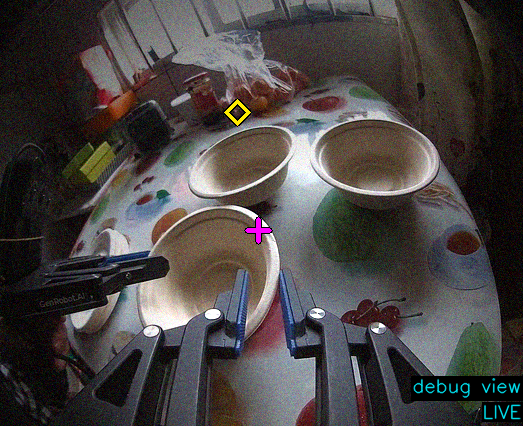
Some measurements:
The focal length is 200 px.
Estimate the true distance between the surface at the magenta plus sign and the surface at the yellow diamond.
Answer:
0.399 m
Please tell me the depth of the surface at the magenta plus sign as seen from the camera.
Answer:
0.154 m
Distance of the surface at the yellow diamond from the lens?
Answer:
0.439 m
